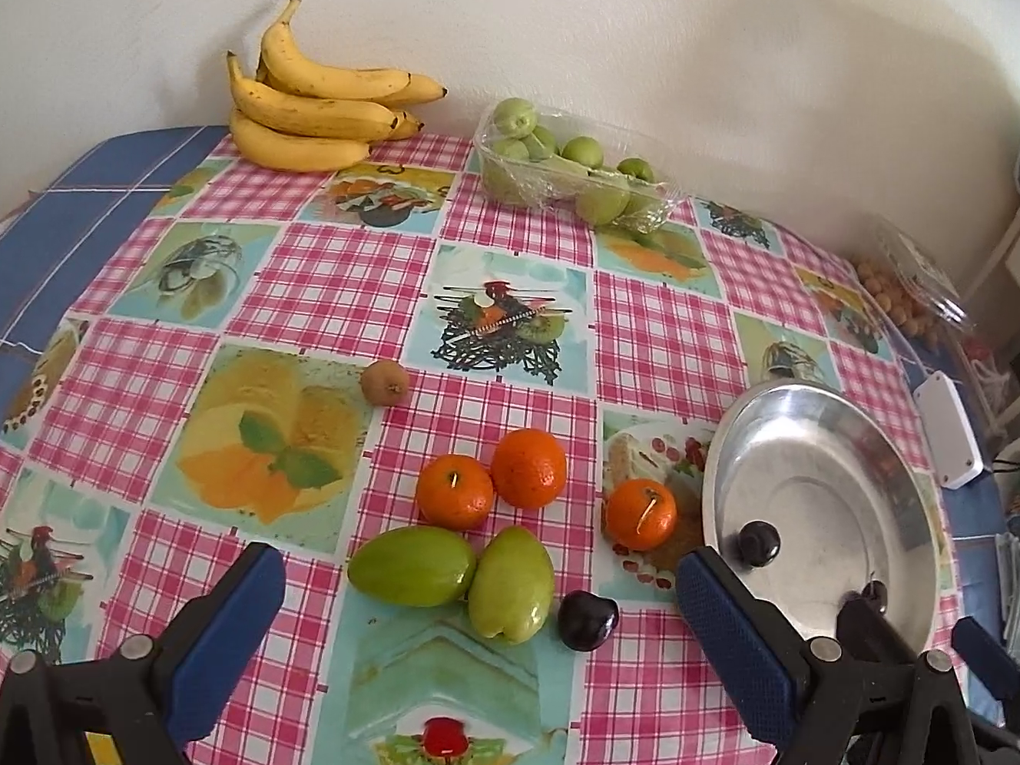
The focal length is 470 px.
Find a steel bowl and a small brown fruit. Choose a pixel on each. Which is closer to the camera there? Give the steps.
Steel bowl: pixel (799, 458), depth ~ 27.5 cm
Small brown fruit: pixel (385, 382), depth ~ 24.7 cm
Compare the depths: 24.7 < 27.5
Closer to the camera: small brown fruit
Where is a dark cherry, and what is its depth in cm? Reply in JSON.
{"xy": [585, 617], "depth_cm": 19.3}
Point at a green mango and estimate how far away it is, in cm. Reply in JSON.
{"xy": [411, 565], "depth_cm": 18.7}
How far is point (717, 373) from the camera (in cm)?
31.0
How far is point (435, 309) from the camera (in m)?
0.308
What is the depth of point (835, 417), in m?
0.274
